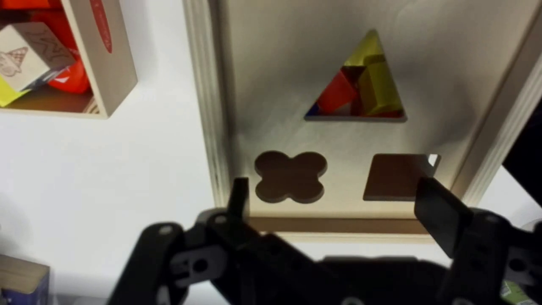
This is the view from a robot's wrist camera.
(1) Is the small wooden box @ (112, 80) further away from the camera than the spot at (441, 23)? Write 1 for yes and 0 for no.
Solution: 1
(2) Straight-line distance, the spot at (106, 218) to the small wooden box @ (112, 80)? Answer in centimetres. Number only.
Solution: 22.3
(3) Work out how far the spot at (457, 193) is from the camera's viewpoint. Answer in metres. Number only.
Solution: 0.168
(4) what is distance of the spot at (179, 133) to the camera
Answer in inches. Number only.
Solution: 11.5
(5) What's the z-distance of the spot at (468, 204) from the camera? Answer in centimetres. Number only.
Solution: 16.6
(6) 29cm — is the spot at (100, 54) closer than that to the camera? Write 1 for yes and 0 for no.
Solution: 1
